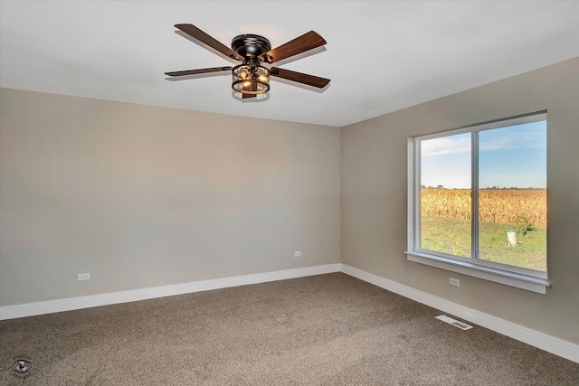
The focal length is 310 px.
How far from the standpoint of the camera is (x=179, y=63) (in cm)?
271

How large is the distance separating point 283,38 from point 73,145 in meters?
2.96

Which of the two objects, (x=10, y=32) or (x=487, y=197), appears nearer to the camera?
(x=10, y=32)

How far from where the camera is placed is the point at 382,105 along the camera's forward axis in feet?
13.1

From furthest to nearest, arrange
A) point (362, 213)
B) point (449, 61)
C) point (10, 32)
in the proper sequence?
point (362, 213)
point (449, 61)
point (10, 32)

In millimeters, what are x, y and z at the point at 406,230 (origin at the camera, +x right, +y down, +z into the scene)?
(1584, 514, 4156)

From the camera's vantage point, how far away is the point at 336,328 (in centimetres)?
315

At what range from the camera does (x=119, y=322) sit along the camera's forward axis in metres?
3.29

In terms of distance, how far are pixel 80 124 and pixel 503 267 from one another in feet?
16.4

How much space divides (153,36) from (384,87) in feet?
7.50

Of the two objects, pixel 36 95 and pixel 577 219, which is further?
pixel 36 95

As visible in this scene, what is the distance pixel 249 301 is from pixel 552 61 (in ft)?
12.9

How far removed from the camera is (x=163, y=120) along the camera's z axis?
4.12 metres

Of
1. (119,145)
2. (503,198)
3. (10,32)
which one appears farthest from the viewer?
(119,145)

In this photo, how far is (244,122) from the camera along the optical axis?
15.2 ft

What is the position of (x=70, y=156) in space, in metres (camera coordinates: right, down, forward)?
(-2.61, -0.43, 3.66)

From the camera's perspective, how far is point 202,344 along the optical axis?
2.81m

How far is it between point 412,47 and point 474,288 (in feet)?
8.37

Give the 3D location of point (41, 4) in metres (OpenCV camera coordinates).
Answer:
(-1.50, -1.14, 1.86)

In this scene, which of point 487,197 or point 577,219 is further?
point 487,197

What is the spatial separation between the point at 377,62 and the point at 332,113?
1791mm

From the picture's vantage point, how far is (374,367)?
2.46m

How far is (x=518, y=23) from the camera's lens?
204cm
